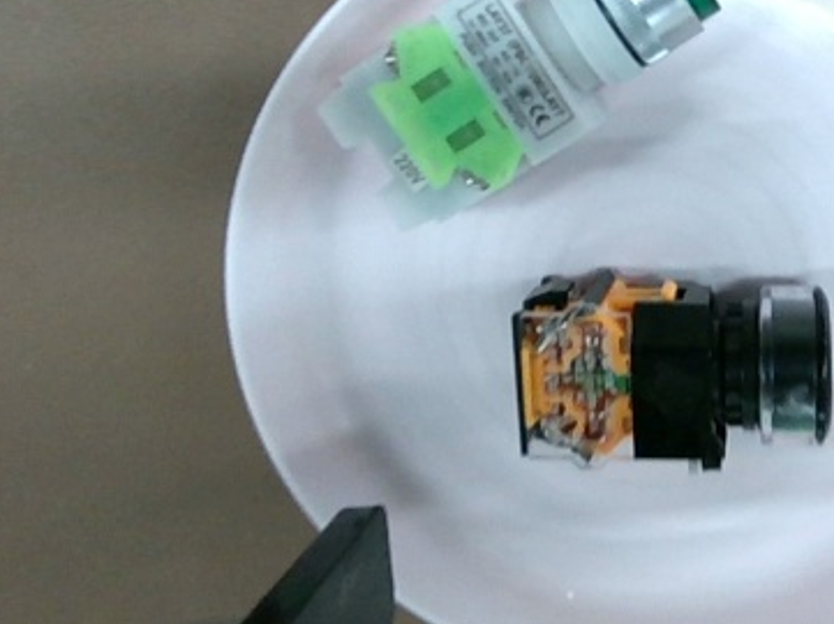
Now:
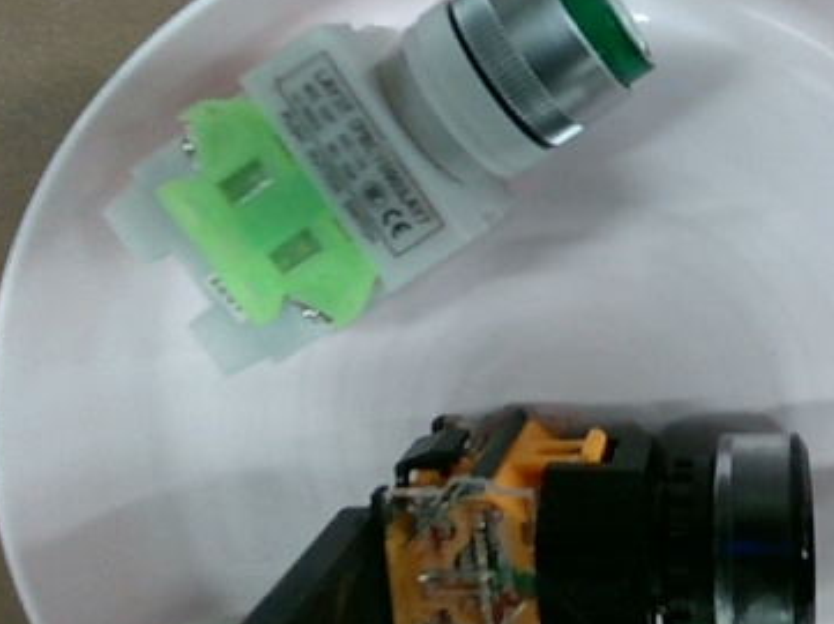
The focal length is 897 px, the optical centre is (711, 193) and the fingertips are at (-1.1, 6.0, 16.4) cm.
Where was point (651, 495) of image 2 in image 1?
[712, 326]
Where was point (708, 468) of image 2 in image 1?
[754, 308]
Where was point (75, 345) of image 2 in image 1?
[284, 213]
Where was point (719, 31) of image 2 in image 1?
out of view
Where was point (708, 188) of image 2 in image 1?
[756, 104]
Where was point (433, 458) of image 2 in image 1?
[550, 297]
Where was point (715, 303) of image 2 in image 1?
[758, 191]
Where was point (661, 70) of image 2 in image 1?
[724, 12]
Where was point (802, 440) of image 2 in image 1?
[823, 291]
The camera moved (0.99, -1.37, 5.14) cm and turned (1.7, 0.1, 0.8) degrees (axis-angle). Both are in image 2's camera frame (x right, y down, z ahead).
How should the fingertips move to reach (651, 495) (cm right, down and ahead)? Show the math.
Match in image 1: (712, 326)
Lens distortion: small
Without the rotation = (712, 326) rotated by (-1.7, -0.1, -0.8) degrees = (712, 353)
Disparity in y = 353 - 495 = -142 px
Pixels from centre = 353 - 193 = 160 px
Depth = (focal length * move down - pixels from centre * move ahead) / disparity = (897 * (-1.37) - 160 * 5.14) / (-142) = (-1228.89 - 822.4) / (-142) = -2051.29 / (-142) = 14.4 cm
Right of the camera = (x - centre x) * depth / focal length = (651 - 711) * 14.4 / 897 = -1.0 cm
Down from the camera = (y - centre y) * depth / focal length = (495 - 193) * 14.4 / 897 = 4.8 cm
Offset = (right, down, depth) - fingertips = (-1.0, 4.8, 14.4) - (-1.1, 6.0, 16.4) = (0.1, -1.2, -2.0) cm
Would the fingertips close on that exact spot? maybe
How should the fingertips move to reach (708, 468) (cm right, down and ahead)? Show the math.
Match in image 1: (754, 308)
Lens distortion: small
Without the rotation = (754, 308) rotated by (-1.7, -0.1, -0.8) degrees = (754, 335)
Disparity in y = 335 - 468 = -133 px
Pixels from centre = 335 - 193 = 142 px
Depth = (focal length * move down - pixels from centre * move ahead) / disparity = (897 * (-1.37) - 142 * 5.14) / (-133) = (-1228.89 - 729.88) / (-133) = -1958.77 / (-133) = 14.7 cm
Right of the camera = (x - centre x) * depth / focal length = (708 - 711) * 14.7 / 897 = 0.0 cm
Down from the camera = (y - centre y) * depth / focal length = (468 - 193) * 14.7 / 897 = 4.5 cm
Offset = (right, down, depth) - fingertips = (0.0, 4.5, 14.7) - (-1.1, 6.0, 16.4) = (1.1, -1.5, -1.7) cm
Would the fingertips close on that exact spot? maybe
